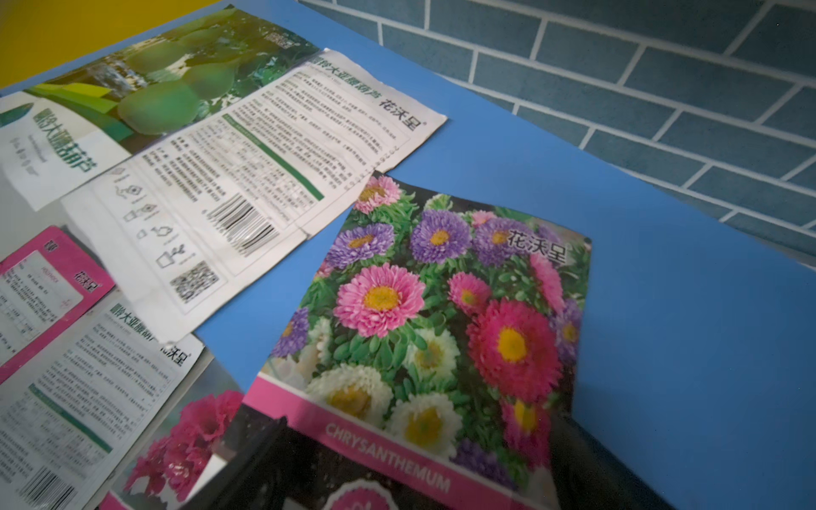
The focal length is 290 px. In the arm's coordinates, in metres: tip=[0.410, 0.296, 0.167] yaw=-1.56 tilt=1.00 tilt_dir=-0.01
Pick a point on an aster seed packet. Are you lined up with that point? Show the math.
Aster seed packet: at (417, 372)
Going straight down, the gripper lands at: (413, 428)
Offset right in the picture: about 0.001 m
Offset up in the picture: about 0.017 m
Picture right, in the arm's axes = (cos(yaw), sin(yaw)) = (cos(-1.56), sin(-1.56)) = (0.011, -1.000)
Picture up, in the arm's axes = (-sin(yaw), cos(yaw)) = (1.000, 0.011)
Move = offset right * picture right + offset up * picture up = 0.001 * (0.011, -1.000) + 0.017 * (1.000, 0.011) = (0.017, -0.001) m
Goal = tip + move = (0.410, 0.296) + (0.017, -0.001) = (0.427, 0.295) m
Length of the move = sqrt(0.017^2 + (-0.001)^2) = 0.017 m
Lined up (within 0.02 m)? 0.017 < 0.02, so yes
